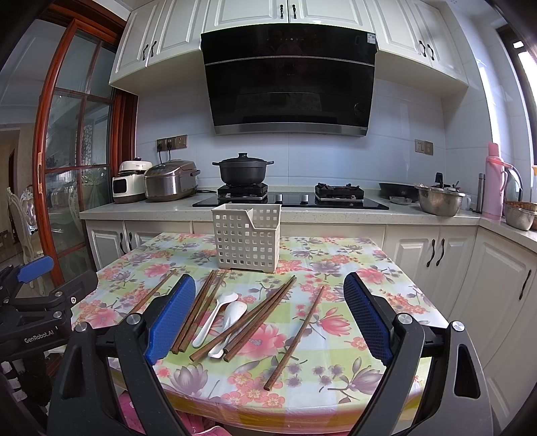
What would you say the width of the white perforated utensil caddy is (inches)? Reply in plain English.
Roughly 5.9 inches.
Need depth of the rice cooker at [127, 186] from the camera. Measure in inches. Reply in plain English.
Estimated at 38.8 inches.
